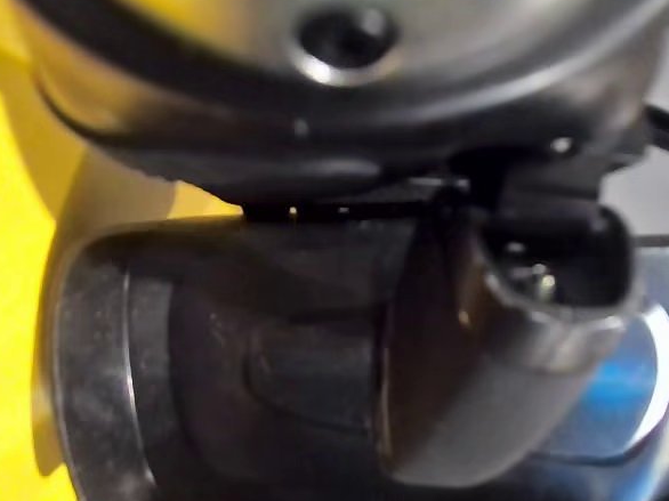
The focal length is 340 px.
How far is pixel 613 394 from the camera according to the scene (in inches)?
4.49

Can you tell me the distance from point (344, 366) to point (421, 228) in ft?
0.185

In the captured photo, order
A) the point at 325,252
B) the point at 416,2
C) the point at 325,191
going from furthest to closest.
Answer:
the point at 325,252 → the point at 325,191 → the point at 416,2

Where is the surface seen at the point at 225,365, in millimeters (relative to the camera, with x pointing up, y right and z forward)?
(-40, -37, 117)

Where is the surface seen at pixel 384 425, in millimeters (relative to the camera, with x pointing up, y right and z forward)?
(-41, 12, 77)

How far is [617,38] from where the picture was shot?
0.044 m

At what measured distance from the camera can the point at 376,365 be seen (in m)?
0.102

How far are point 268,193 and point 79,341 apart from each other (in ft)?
0.291

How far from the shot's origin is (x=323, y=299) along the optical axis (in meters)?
0.103

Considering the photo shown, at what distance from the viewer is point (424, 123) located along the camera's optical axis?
0.159 feet

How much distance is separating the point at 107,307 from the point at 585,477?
0.179 m

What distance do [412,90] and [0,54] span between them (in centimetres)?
10.2

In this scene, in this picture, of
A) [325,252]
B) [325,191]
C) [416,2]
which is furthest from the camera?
[325,252]

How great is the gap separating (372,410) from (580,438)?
0.263 ft

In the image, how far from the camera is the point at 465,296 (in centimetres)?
5.4

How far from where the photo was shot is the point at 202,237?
0.105 metres

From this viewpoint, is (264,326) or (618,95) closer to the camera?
(618,95)

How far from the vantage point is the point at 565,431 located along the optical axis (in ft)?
0.389

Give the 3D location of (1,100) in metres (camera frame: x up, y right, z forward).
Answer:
(0.037, -0.084, 0.091)

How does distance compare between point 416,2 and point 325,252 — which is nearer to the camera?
point 416,2

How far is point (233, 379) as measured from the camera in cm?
11.7

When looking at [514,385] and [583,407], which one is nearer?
[514,385]

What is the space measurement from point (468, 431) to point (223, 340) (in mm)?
84
